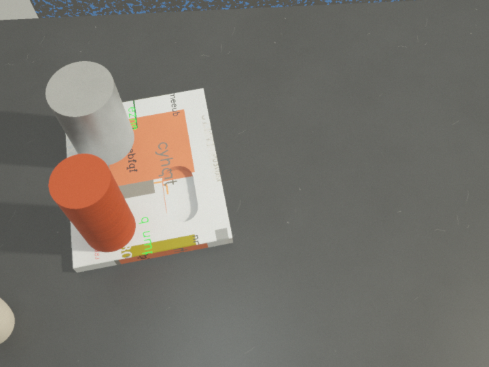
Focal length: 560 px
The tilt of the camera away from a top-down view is 27°.
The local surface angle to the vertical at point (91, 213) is 0°.
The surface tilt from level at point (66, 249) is 0°.
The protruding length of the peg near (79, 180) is 3 in.
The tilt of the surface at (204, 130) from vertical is 90°.
